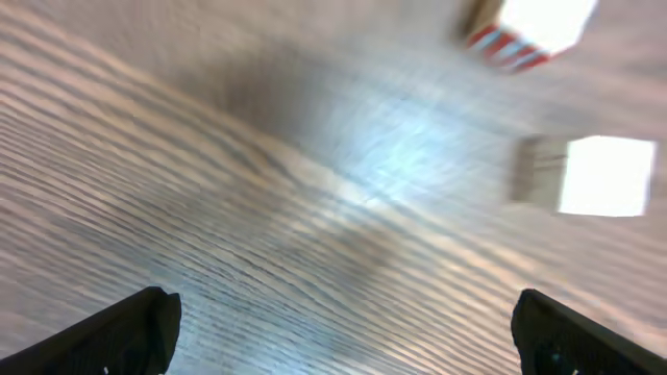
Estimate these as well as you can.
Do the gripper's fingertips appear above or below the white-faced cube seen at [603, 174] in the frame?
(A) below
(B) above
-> (A)
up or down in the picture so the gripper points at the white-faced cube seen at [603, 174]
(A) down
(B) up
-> (B)
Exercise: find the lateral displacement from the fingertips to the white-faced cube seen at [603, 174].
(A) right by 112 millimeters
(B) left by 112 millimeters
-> (A)
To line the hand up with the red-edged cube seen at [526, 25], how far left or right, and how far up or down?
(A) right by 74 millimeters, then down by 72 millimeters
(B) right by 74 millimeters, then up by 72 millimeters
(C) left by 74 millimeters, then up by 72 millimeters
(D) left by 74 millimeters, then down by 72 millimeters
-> (B)
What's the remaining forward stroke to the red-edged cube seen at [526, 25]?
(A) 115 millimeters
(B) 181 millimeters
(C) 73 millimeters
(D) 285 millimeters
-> (C)
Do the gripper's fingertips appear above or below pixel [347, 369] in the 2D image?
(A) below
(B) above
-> (B)
